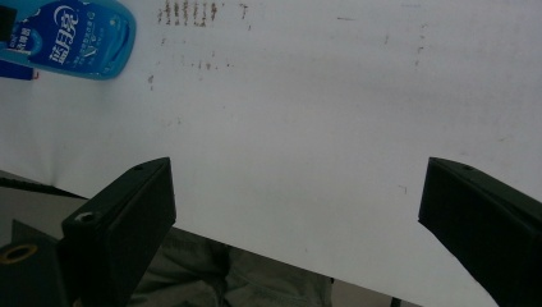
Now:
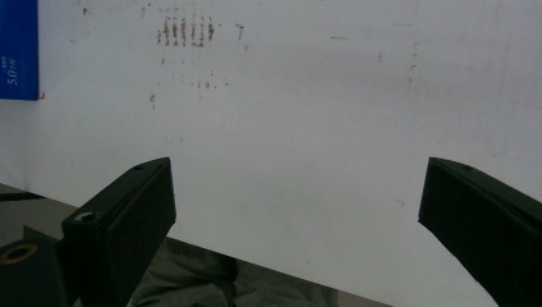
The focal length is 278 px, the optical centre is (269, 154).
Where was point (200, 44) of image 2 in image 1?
[202, 23]
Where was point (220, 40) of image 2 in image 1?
[223, 19]
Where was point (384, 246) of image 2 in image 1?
[385, 234]
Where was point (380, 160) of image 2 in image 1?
[383, 145]
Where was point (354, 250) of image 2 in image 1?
[354, 238]
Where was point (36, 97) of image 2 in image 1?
[30, 77]
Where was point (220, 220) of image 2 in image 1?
[216, 206]
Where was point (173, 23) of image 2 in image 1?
[175, 2]
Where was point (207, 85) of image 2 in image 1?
[208, 66]
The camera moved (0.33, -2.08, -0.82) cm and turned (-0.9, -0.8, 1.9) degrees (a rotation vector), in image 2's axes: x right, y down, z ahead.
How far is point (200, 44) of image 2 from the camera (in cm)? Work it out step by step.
Same point in image 1: (202, 23)
Lens distortion: small
Without the rotation = (202, 23) rotated by (0.9, 0.8, -1.9) degrees = (201, 20)
Shift in y = 20 - 44 = -24 px
Pixels from centre = 20 - 154 = -134 px
Depth = (focal length · move down - pixels from centre · move ahead) / shift = (278 · (-2.08) - (-134) · (-0.82)) / (-24) = (-578.24 - 109.88) / (-24) = -688.12 / (-24) = 28.7 cm
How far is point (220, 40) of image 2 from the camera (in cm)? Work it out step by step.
Same point in image 1: (223, 19)
Lens distortion: small
Without the rotation = (223, 19) rotated by (0.9, 0.8, -1.9) degrees = (222, 15)
Shift in y = 15 - 40 = -25 px
Pixels from centre = 15 - 154 = -139 px
Depth = (focal length · move down - pixels from centre · move ahead) / shift = (278 · (-2.08) - (-139) · (-0.82)) / (-25) = (-578.24 - 113.98) / (-25) = -692.22 / (-25) = 27.7 cm
